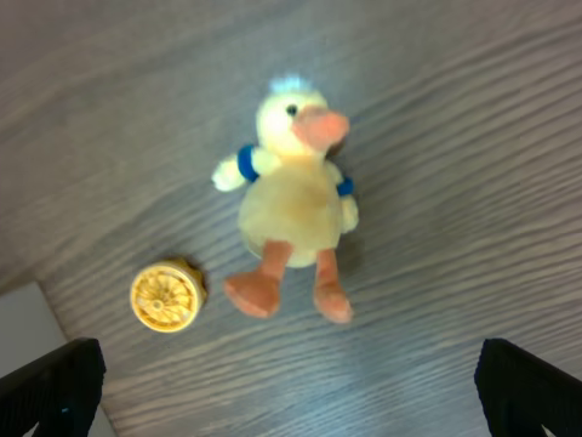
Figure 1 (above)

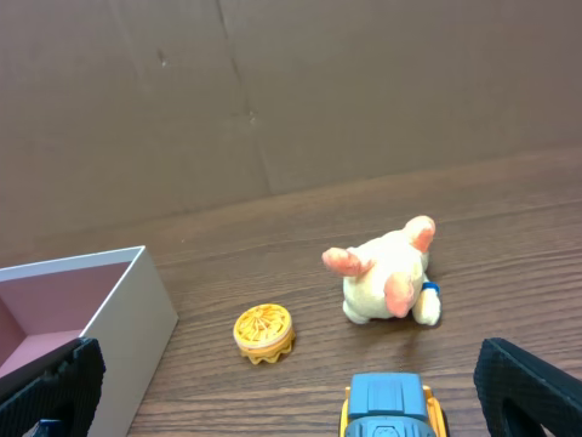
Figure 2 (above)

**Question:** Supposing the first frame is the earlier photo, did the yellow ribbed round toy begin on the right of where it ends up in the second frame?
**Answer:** no

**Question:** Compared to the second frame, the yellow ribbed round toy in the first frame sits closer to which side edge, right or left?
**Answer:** left

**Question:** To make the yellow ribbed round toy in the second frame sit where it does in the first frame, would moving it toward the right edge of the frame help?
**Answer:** no

